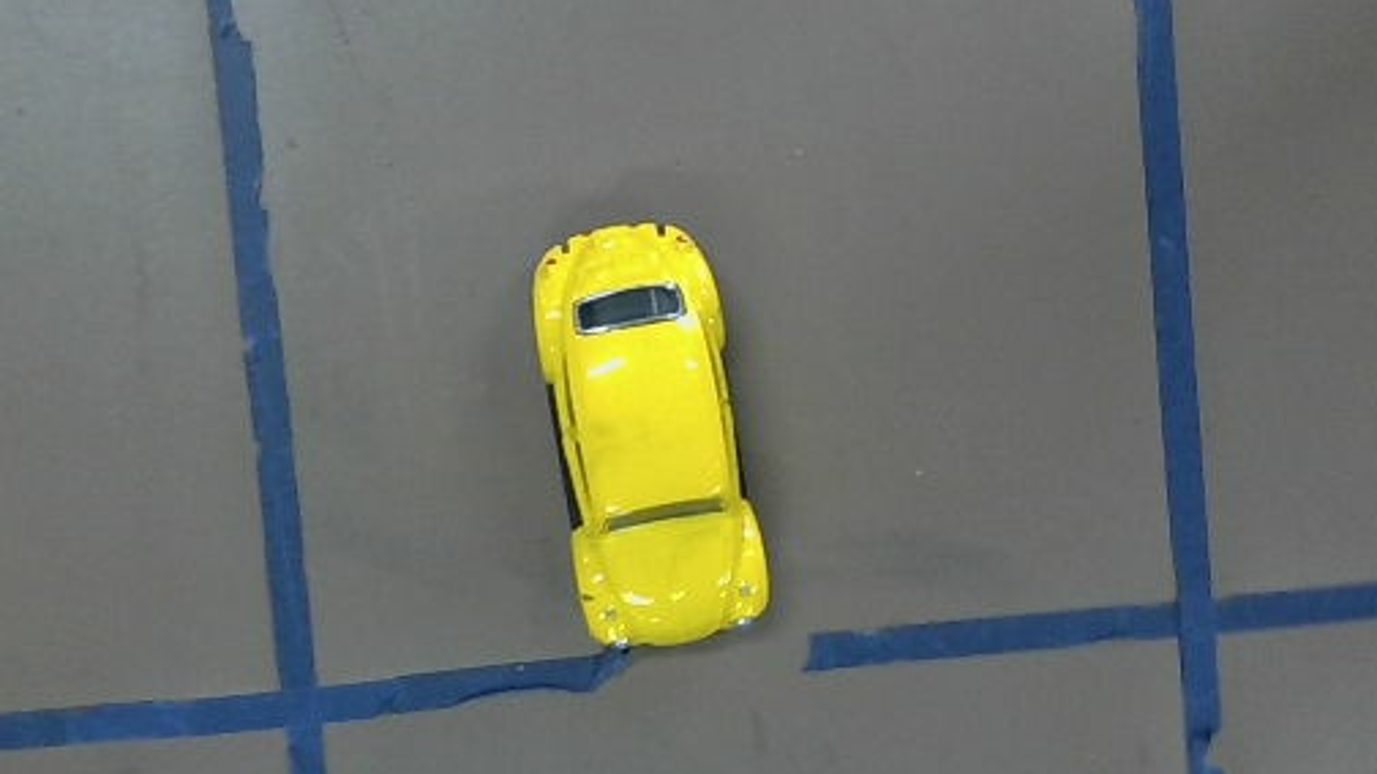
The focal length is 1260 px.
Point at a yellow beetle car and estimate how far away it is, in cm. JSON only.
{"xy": [628, 309], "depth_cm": 30.4}
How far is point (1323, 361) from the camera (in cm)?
33.3
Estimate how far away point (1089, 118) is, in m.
0.329
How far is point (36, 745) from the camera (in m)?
0.336
